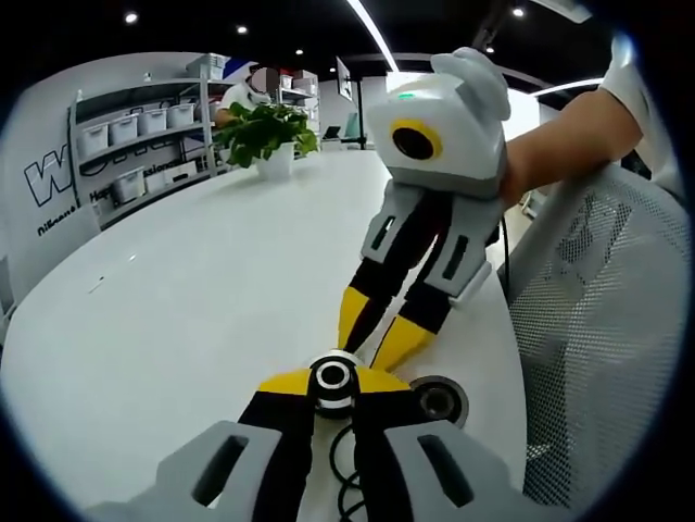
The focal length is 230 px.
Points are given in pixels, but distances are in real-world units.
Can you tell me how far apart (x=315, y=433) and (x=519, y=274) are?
251 millimetres

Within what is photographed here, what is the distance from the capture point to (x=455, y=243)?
121 mm

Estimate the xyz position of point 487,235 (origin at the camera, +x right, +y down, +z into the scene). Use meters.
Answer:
(0.081, -0.017, 0.110)

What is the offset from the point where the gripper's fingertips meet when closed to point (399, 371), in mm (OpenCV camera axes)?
(35, 15, 28)

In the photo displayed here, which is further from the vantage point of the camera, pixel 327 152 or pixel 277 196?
pixel 327 152

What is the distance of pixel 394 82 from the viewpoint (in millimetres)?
4072

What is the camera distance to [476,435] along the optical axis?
9.3 centimetres

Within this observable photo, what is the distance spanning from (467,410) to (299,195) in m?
0.528

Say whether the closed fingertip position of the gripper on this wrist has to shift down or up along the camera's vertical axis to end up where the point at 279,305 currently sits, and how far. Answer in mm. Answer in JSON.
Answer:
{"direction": "up", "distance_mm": 21}

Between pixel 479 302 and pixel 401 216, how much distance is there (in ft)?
0.407

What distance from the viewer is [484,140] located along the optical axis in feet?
0.280

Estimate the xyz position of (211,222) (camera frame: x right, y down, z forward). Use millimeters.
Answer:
(-271, -88, 414)

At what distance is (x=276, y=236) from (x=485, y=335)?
0.981ft

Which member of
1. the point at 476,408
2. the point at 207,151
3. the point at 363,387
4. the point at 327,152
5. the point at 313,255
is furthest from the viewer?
the point at 207,151

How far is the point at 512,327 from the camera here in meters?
0.162

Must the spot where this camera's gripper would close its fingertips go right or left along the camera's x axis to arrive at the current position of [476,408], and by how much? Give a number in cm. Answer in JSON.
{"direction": "right", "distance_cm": 8.3}

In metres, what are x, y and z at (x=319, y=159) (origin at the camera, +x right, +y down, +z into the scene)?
(-0.127, -0.581, 1.171)

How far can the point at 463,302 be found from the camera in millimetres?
112

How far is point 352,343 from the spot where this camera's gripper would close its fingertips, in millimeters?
34

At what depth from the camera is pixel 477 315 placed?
0.591 ft

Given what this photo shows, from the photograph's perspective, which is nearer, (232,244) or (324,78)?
(232,244)

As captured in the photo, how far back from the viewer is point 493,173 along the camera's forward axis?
0.307ft

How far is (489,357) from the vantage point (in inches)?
5.58

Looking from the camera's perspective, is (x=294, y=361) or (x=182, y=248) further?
(x=182, y=248)

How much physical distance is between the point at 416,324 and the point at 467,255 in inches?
1.91

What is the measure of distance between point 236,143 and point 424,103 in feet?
2.438

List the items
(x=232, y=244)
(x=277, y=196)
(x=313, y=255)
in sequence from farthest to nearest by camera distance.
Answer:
(x=277, y=196), (x=232, y=244), (x=313, y=255)
